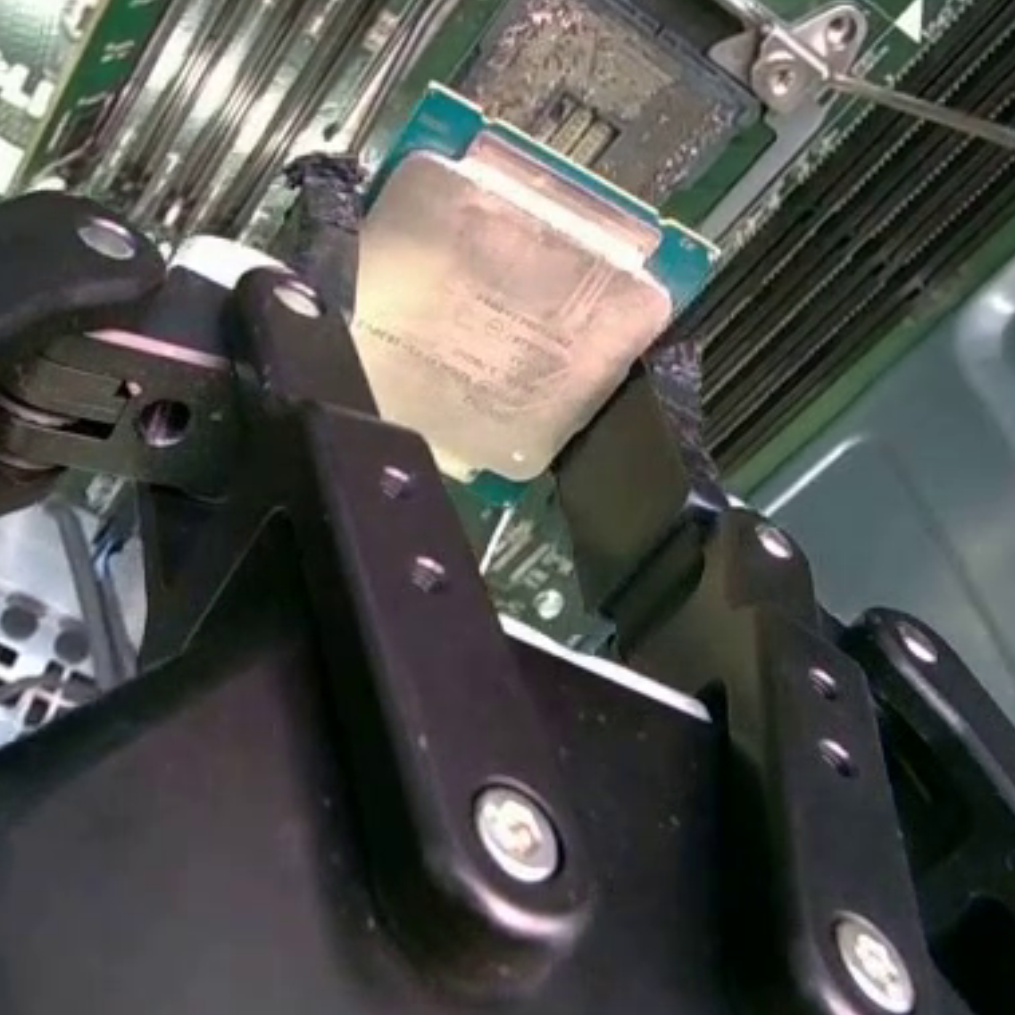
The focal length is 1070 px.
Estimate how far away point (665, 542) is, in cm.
12.9
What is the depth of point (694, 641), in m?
0.109
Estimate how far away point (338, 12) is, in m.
0.194
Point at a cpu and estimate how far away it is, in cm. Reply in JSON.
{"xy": [507, 317], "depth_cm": 14.5}
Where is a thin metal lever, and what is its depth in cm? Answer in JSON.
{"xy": [994, 132], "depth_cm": 15.3}
